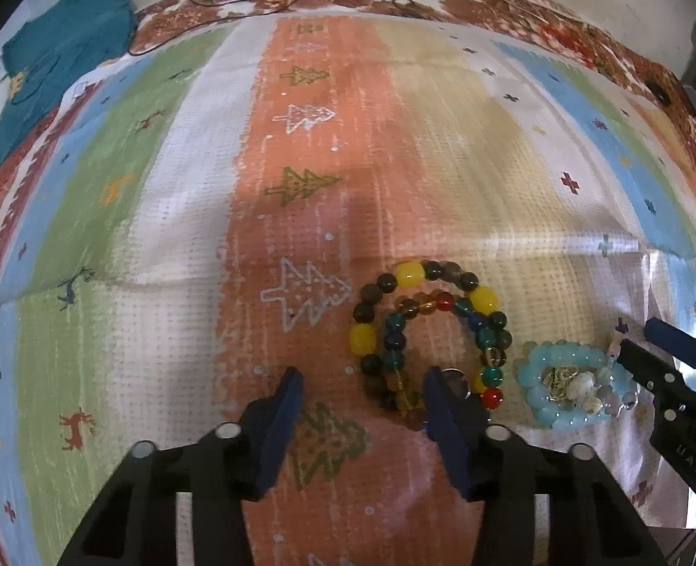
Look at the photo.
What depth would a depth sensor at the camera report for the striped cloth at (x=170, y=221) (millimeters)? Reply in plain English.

Depth: 149 mm.

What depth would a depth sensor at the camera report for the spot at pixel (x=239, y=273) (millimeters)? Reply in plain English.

Depth: 139 mm.

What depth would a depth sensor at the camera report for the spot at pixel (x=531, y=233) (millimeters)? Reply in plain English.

Depth: 149 mm.

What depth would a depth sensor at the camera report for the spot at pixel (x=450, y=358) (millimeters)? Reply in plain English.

Depth: 126 mm.

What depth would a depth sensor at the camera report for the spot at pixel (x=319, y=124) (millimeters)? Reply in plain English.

Depth: 185 mm.

